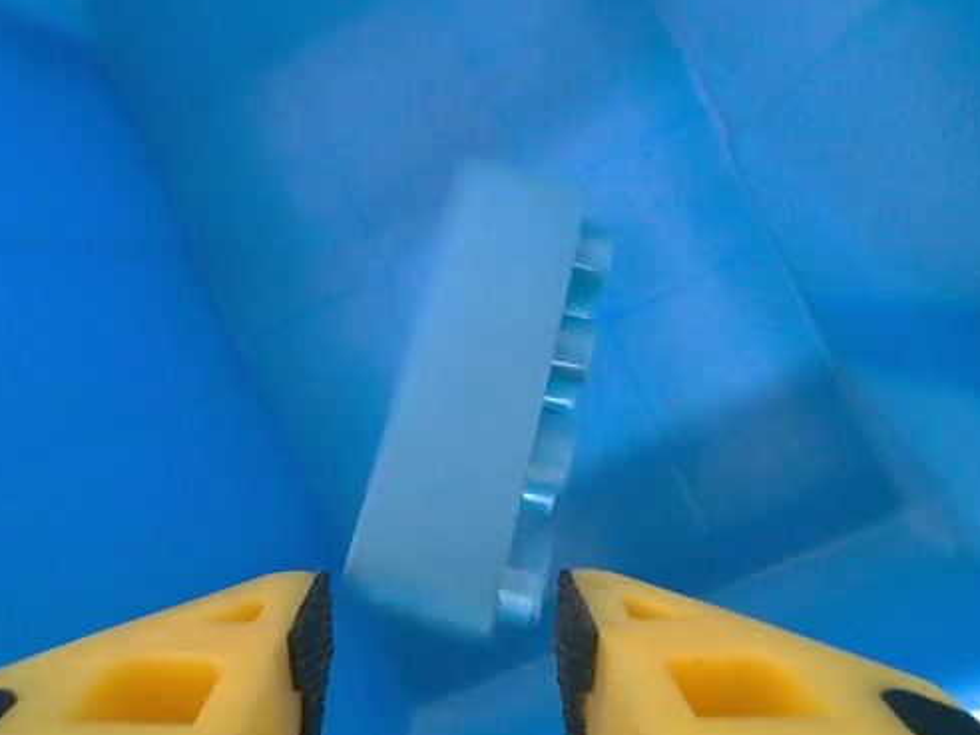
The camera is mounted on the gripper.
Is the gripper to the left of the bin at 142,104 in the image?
no
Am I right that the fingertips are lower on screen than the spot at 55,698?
no
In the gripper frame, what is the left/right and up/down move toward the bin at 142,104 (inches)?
left: 3.0 in, then up: 1.3 in
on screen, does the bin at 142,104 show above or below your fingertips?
above
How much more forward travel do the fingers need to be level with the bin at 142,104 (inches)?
5.3 in
